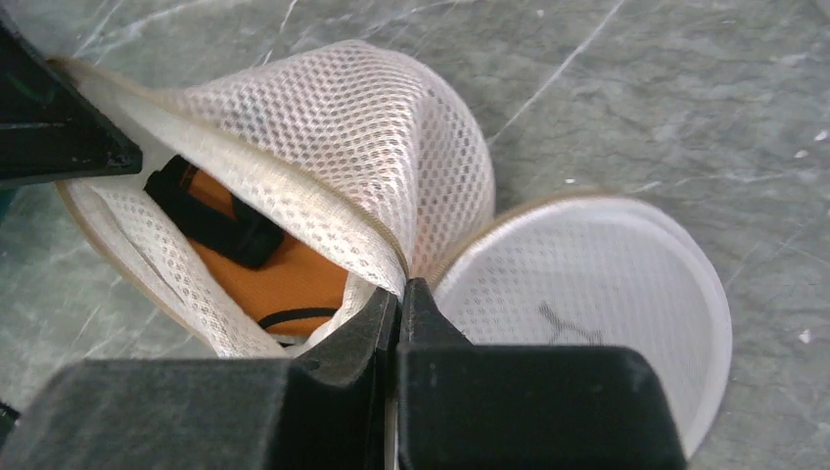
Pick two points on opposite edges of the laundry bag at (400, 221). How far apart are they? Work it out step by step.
True size ≈ 27.8 cm
Edges: (144, 168), (722, 288)
Size in the image = √((722 − 144)² + (288 − 168)²) = 590 px
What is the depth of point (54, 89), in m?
0.167
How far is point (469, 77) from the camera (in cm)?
25.7
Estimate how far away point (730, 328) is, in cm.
20.2
